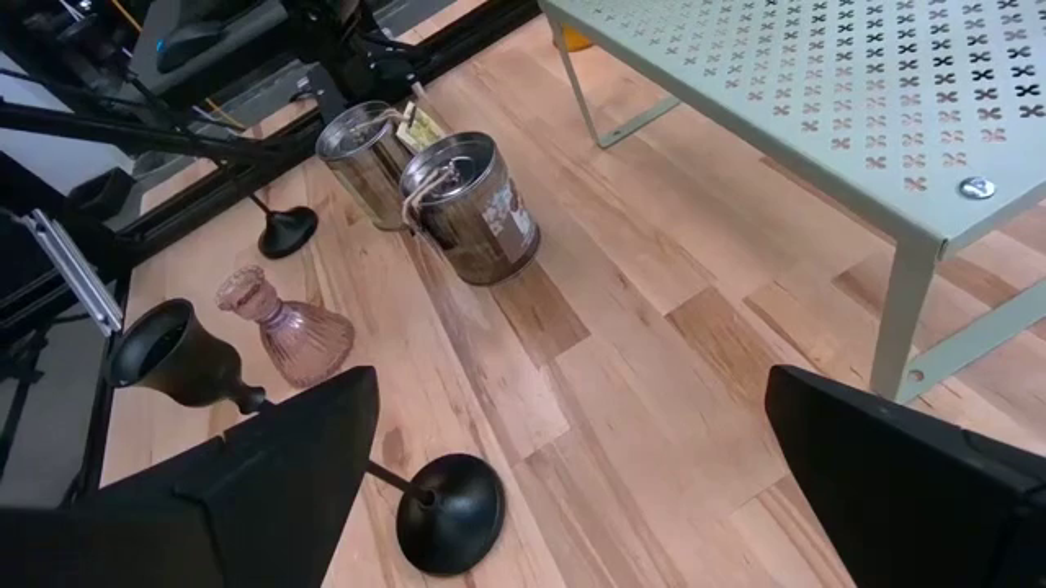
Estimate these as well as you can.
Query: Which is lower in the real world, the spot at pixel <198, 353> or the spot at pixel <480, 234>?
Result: spot at pixel <480, 234>
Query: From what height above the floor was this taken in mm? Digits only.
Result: 294
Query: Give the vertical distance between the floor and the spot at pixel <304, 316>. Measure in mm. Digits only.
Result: 39
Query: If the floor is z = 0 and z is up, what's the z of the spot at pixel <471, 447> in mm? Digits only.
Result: 0
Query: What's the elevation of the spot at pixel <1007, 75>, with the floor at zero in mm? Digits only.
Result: 137
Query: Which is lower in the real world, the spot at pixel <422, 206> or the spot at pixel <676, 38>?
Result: spot at pixel <422, 206>
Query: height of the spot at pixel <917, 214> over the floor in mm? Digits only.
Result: 138
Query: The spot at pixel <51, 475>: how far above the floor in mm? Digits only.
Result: 0
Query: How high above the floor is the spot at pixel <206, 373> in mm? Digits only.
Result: 187
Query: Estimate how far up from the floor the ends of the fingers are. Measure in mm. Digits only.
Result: 199
